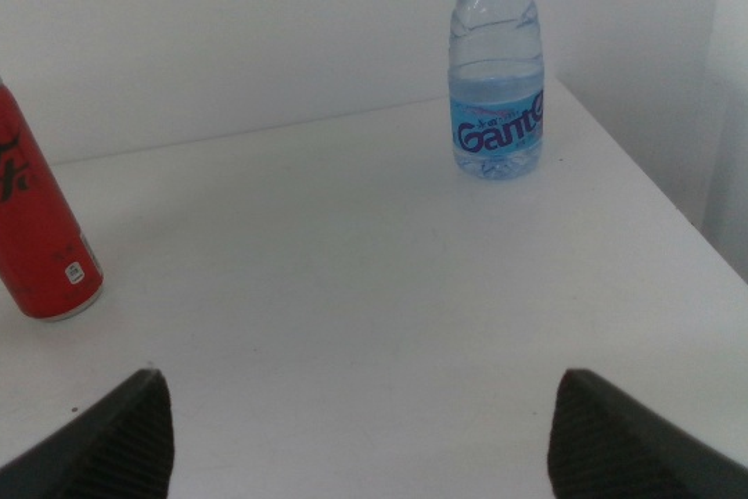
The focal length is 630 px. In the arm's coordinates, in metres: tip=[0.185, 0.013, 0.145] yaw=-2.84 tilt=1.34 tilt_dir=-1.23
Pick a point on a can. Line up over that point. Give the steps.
Can: pixel (9, 201)
Going straight down, the gripper lands: below the image
Gap right in the image ~ -0.206 m
Gap up in the image ~ 0.237 m
Image right, in the arm's axes = (cos(yaw), sin(yaw)) = (cos(-2.84), sin(-2.84)) = (-0.955, -0.297)
Image up, in the arm's axes = (-sin(yaw), cos(yaw)) = (0.297, -0.955)
Move = gap right * image right + gap up * image up = -0.206 * (-0.955, -0.297) + 0.237 * (0.297, -0.955) = (0.267, -0.165) m
New position = tip + move = (0.185, 0.013) + (0.267, -0.165) = (0.452, -0.152) m
Length of the move = sqrt(0.267**2 + (-0.165)**2) = 0.314 m
Lined up before the move (within 0.02 m)? 0.314 >= 0.02, so no
